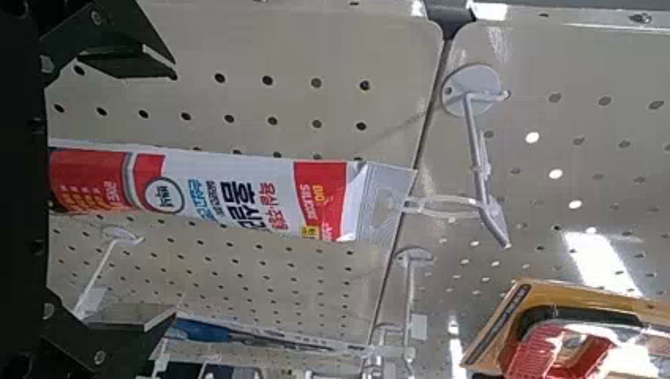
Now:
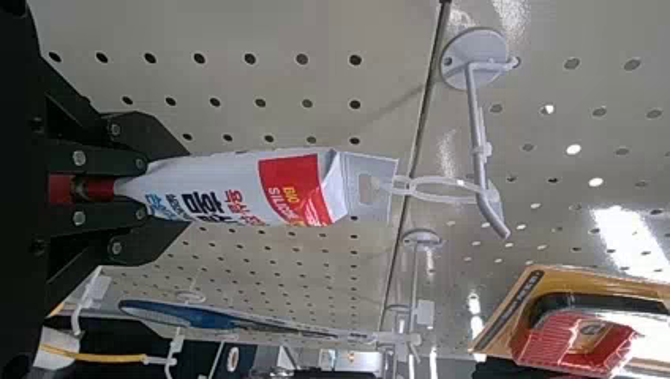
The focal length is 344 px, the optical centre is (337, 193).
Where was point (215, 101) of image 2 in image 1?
[229, 118]
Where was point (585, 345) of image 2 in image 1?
[568, 359]
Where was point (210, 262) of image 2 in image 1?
[204, 278]
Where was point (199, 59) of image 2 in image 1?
[220, 78]
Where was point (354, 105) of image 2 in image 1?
[360, 126]
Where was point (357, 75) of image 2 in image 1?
[366, 99]
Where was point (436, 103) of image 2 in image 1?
[436, 128]
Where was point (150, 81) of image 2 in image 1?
[169, 96]
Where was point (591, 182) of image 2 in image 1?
[571, 204]
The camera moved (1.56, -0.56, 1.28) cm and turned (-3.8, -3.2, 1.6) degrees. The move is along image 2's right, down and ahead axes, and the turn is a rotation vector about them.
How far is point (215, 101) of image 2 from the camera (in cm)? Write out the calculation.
In image 1: (229, 118)
Lens distortion: small
Corrected for the turn = (229, 118) rotated by (3.8, 3.2, -1.6) degrees = (246, 98)
Parallax in x = 246 − 215 = 31 px
Pixels from centre = 246 − 337 = -91 px
Depth = (focal length × move right − pixels from centre × move ahead) ÷ parallax = (344 × 1.56 − (-91) × 1.28) ÷ 31 = (536.64 − (-116.48)) ÷ 31 = 653.12 ÷ 31 = 21.1 cm
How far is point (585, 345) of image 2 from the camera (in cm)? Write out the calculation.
In image 1: (568, 359)
Lens distortion: small
Corrected for the turn = (568, 359) rotated by (3.8, 3.2, -1.6) degrees = (594, 331)
Parallax in y = 331 − 345 = -14 px
Pixels from centre = 331 − 193 = 138 px
Depth = (focal length × move down − pixels from centre × move ahead) ÷ parallax = (344 × (-0.56) − 138 × 1.28) ÷ (-14) = (-192.64 − 176.64) ÷ (-14) = -369.28 ÷ (-14) = 26.4 cm
